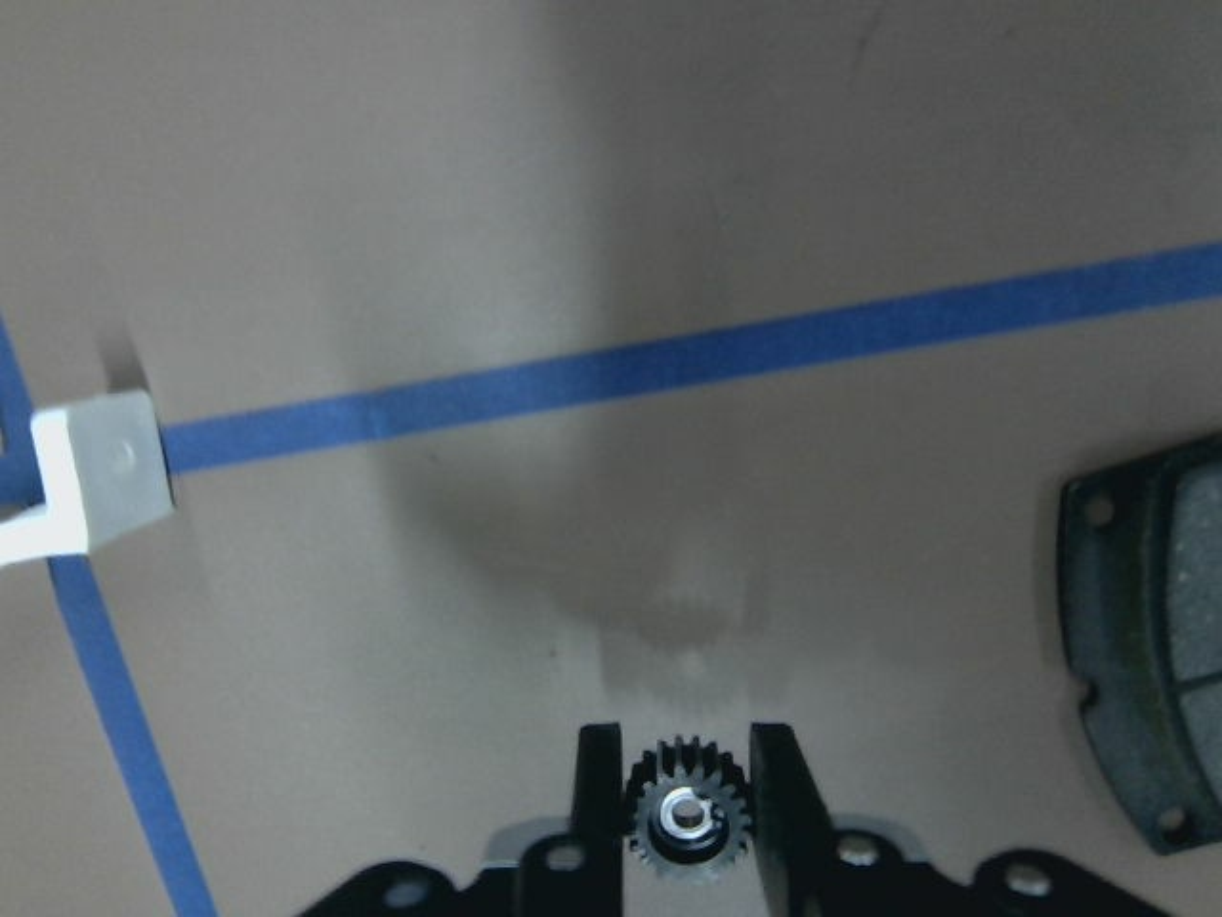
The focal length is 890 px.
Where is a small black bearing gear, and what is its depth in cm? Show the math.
Location: (690, 812)
Opposite edges: (688, 744), (688, 879)
Span in the image = 879 - 744 = 135 px
Physical span: about 2.3 cm
Depth = focal length * physical span / span in the image = 890 * 2.3 / 135 = 15.2 cm
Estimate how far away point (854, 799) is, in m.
0.191
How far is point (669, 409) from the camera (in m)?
0.169
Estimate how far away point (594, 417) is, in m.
0.170
